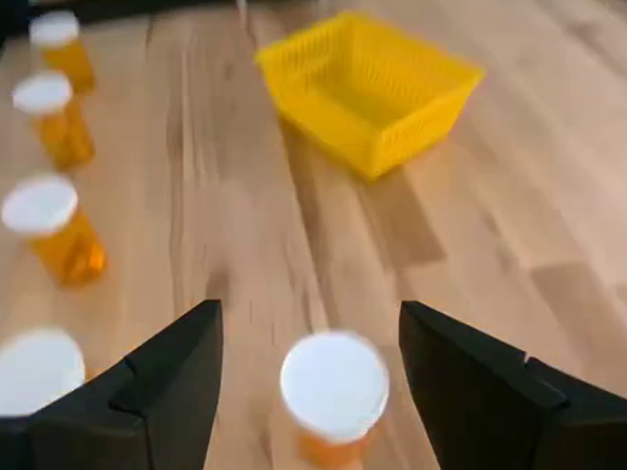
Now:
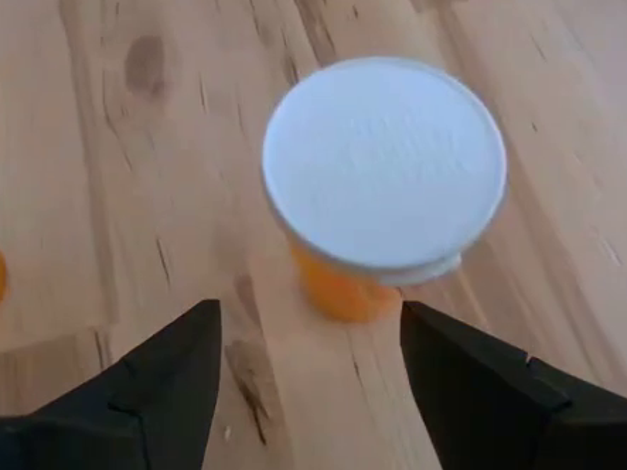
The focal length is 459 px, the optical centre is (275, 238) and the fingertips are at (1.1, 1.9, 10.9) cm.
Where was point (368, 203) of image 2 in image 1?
[327, 405]
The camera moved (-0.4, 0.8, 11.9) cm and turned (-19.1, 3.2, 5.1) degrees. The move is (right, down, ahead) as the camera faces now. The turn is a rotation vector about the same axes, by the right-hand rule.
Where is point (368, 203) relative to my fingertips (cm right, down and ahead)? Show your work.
In image 1: (327, 405)
Lens distortion: small
Without the rotation = (327, 405) rotated by (19.1, -3.2, -5.1) degrees = (306, 241)
Disparity in x = 306 - 368 = -62 px
Pixels from centre = 306 - 275 = 31 px
Depth = (focal length * move right - pixels from centre * move ahead) / disparity = (459 * (-0.4) - 31 * 11.9) / (-62) = (-183.6 - 368.9) / (-62) = -552.5 / (-62) = 8.9 cm
Right of the camera = (x - centre x) * depth / focal length = (368 - 275) * 8.9 / 459 = 1.8 cm
Down from the camera = (y - centre y) * depth / focal length = (203 - 238) * 8.9 / 459 = -0.7 cm
From the fingertips = (right, down, depth) - fingertips = (1.8, -0.7, 8.9) - (1.1, 1.9, 10.9) = (0.7, -2.6, -2.0) cm
Between the fingers? no
